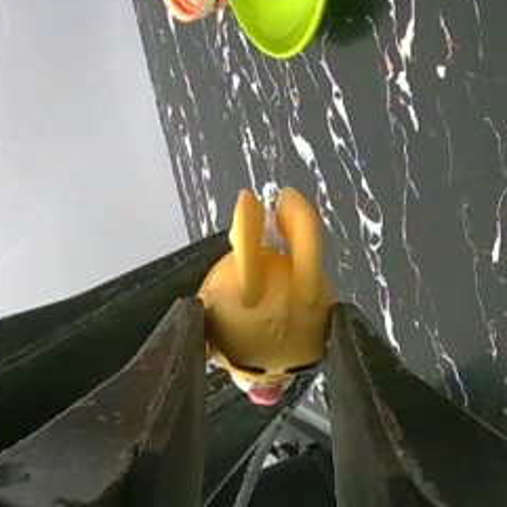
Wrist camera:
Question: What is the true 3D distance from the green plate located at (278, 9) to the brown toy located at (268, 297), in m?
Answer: 0.321 metres.

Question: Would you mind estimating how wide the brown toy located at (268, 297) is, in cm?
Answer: 2.2 centimetres.

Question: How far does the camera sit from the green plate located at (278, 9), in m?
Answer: 0.436 metres.

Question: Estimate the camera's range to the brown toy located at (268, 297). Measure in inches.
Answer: 5.5 inches.

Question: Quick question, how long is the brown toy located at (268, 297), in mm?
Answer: 37 millimetres.

